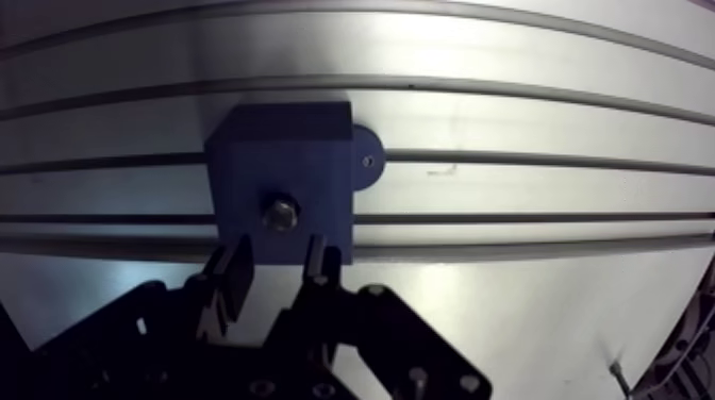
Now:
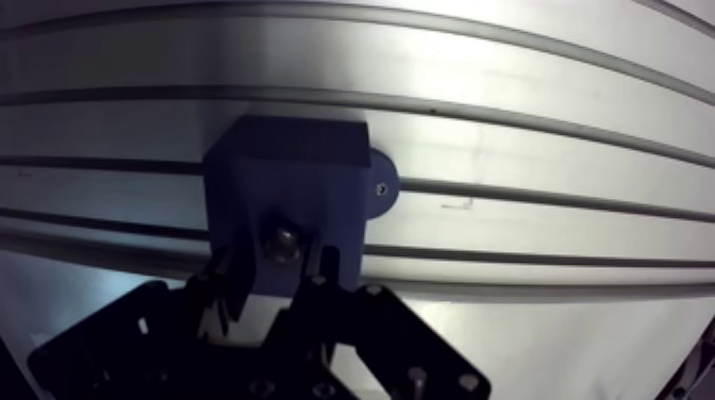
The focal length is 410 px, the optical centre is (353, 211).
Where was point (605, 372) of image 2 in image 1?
[605, 326]
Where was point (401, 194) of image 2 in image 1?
[388, 164]
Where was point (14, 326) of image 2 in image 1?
[36, 326]
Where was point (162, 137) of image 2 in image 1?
[163, 132]
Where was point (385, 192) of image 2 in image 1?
[373, 163]
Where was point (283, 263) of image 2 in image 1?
[283, 231]
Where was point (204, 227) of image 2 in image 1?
[211, 211]
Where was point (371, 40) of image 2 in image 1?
[349, 27]
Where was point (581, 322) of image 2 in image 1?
[574, 277]
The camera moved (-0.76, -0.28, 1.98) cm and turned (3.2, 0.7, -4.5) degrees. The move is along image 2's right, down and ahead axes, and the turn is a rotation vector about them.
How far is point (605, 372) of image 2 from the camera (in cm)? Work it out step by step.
Match in image 1: (605, 326)
Lens distortion: too large to triangulate
Estimated depth ≈ 33.3 cm
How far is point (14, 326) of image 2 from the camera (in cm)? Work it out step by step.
Match in image 1: (36, 326)
Lens distortion: too large to triangulate
Estimated depth ≈ 31.1 cm
